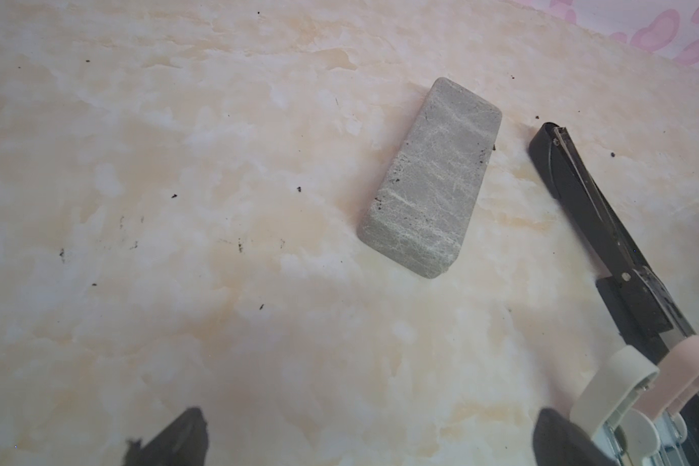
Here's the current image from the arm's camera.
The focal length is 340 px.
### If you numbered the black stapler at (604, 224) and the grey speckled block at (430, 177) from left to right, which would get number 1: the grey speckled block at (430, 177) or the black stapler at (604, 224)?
the grey speckled block

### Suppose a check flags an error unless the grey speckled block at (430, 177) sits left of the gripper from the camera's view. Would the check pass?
no

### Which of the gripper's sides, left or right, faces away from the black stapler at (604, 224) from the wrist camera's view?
left

